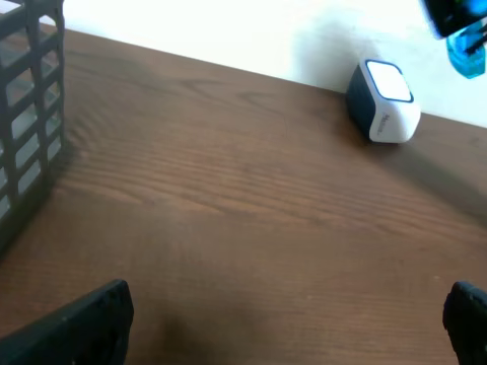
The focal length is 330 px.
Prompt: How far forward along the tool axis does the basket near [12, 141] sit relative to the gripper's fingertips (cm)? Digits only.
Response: 10.6

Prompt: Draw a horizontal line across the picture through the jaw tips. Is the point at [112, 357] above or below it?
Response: Below

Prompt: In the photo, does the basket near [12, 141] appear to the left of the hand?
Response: Yes

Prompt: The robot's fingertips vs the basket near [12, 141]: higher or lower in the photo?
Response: Lower

